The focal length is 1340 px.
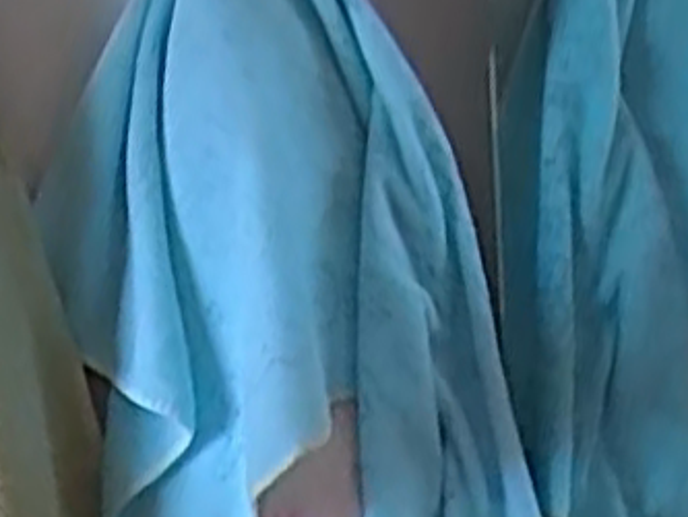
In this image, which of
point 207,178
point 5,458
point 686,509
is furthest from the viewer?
point 686,509

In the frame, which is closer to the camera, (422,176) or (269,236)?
(269,236)

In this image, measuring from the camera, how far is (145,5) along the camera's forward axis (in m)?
0.613

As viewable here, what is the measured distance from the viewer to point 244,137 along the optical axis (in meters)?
0.582

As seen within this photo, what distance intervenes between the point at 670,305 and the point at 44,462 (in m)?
0.331

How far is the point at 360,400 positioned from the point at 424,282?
62mm

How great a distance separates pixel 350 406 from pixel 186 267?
0.097m

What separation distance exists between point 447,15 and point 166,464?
32.2cm

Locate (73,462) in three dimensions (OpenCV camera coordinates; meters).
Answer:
(-0.121, 0.091, 0.588)

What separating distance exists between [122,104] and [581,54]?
24.8 centimetres

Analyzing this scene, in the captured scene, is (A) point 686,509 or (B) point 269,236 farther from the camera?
(A) point 686,509

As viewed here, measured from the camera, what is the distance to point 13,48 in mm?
610

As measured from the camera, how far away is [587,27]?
2.322 feet

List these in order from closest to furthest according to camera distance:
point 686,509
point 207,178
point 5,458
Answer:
point 5,458 < point 207,178 < point 686,509

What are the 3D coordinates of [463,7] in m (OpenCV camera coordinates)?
(0.065, -0.137, 0.744)

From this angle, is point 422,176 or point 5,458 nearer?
point 5,458

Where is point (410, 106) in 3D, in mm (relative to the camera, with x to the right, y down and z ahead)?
(31, -72, 642)

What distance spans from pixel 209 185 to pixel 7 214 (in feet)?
0.296

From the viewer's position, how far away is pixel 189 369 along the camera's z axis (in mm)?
583

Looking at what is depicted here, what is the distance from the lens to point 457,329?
2.066 feet

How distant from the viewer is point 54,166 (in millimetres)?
598

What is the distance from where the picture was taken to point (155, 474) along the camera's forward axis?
0.578 metres

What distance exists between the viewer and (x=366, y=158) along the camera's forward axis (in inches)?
24.57
